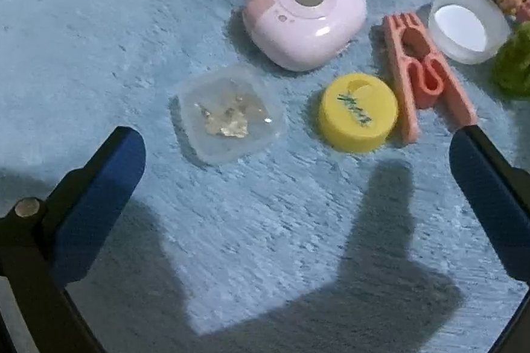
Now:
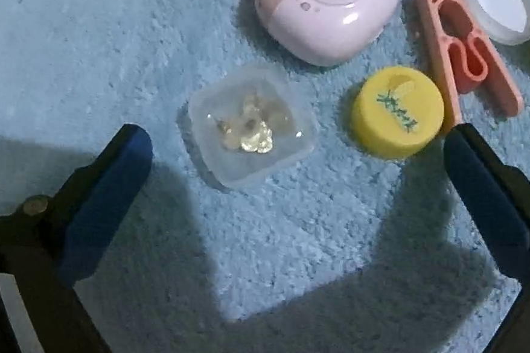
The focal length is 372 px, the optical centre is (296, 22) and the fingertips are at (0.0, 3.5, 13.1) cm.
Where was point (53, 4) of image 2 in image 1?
[68, 7]
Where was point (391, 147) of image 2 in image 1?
[346, 138]
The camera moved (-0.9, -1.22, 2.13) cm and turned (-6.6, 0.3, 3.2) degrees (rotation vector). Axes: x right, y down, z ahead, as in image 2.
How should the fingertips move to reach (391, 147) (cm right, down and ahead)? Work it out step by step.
In image 1: (346, 138)
Lens distortion: small
Corrected for the turn = (346, 138) rotated by (6.6, -0.3, -3.2) degrees = (348, 90)
Disparity in y = 90 − 147 = -57 px
Pixels from centre = 90 − 22 = 68 px
Depth = (focal length × move down − pixels from centre × move ahead) / disparity = (372 × (-1.22) − 68 × 2.13) / (-57) = (-453.84 − 144.84) / (-57) = -598.68 / (-57) = 10.5 cm
Right of the camera ≈ 2.8 cm
Down from the camera ≈ 3.7 cm
Offset = (right, down, depth) − fingertips = (2.8, 3.7, 10.5) − (0.0, 3.5, 13.1) = (2.8, 0.2, -2.6) cm
Between the fingers? maybe
